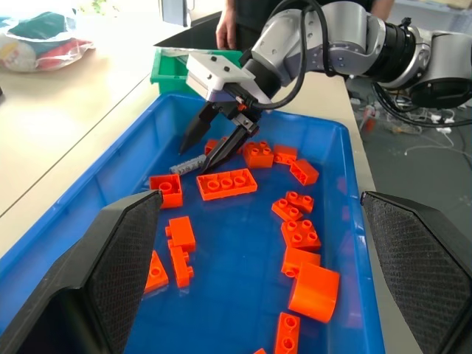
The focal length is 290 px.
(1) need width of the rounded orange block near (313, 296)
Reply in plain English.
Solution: About 3.2 cm.
